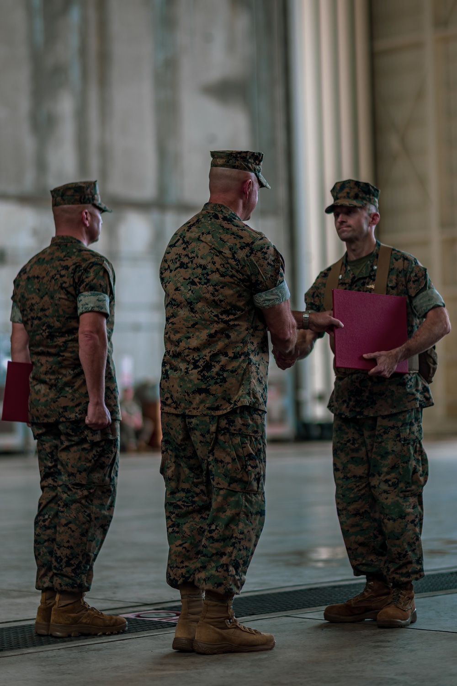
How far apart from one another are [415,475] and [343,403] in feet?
1.70

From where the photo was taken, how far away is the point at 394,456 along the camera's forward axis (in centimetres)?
820

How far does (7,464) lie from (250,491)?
92.6 feet

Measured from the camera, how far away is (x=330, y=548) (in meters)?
12.7

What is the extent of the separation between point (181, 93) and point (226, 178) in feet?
134

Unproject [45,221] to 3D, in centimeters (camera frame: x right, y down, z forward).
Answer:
(-441, -291, 4328)

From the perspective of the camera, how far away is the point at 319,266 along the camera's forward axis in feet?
175

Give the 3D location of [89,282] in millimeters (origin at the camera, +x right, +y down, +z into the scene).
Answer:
(-617, -268, 8020)

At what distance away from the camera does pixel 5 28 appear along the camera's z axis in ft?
140

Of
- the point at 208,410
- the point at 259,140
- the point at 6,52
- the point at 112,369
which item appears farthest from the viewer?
the point at 259,140

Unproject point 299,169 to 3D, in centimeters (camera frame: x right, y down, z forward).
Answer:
(209, -514, 5340)

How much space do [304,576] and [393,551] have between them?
261 cm

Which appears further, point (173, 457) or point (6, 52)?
point (6, 52)

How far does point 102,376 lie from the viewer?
26.2 ft

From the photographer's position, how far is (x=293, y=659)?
6.77 meters

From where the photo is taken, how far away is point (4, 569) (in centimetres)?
1140

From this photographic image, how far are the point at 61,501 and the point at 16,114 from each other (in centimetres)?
3578

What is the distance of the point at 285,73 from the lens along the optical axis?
2082 inches

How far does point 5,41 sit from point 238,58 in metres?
9.40

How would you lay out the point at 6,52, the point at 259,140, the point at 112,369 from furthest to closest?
the point at 259,140 > the point at 6,52 > the point at 112,369

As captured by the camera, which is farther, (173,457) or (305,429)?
(305,429)

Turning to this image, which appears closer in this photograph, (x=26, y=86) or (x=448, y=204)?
(x=26, y=86)

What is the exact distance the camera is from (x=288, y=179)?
5318 centimetres
